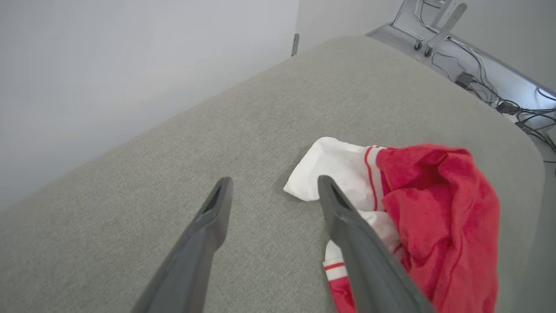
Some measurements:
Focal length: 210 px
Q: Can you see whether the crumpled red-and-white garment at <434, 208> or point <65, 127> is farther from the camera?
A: point <65, 127>
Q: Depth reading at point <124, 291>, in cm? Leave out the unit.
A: 19.1
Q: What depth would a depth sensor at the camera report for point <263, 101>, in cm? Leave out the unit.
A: 35.2
